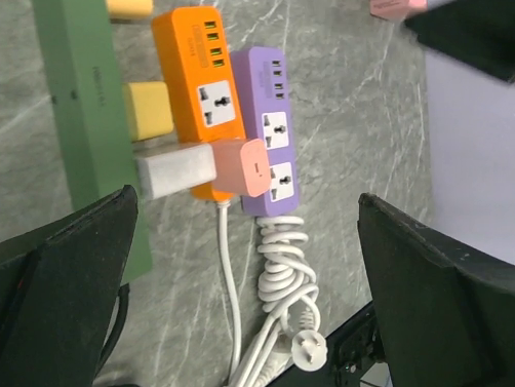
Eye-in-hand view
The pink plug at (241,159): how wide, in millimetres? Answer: 40 mm.
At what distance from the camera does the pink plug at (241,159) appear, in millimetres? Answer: 295 mm.
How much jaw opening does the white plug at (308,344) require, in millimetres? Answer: 32 mm.
